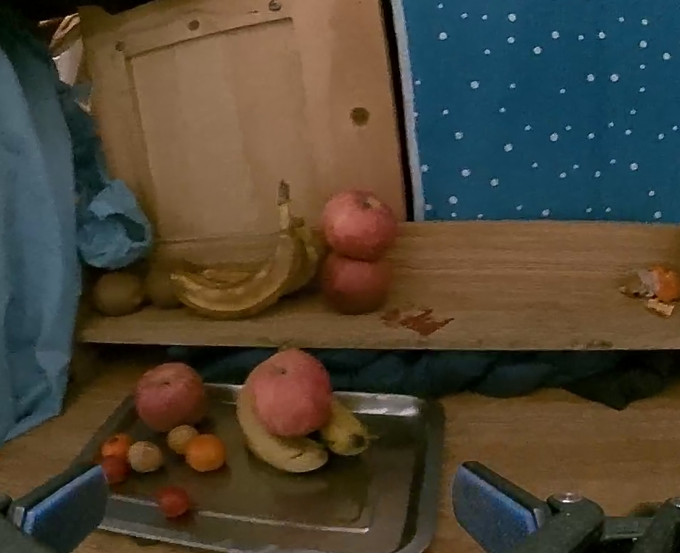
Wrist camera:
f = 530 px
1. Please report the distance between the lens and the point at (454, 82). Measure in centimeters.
It's about 48.8 centimeters away.
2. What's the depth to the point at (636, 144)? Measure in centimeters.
46.5 centimeters.
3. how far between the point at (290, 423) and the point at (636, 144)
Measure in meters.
Roughly 0.422 meters.
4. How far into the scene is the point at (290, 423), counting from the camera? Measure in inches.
The point at (290, 423) sits about 15.3 inches away.
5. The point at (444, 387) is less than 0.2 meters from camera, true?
no
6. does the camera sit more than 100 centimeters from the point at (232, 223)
no
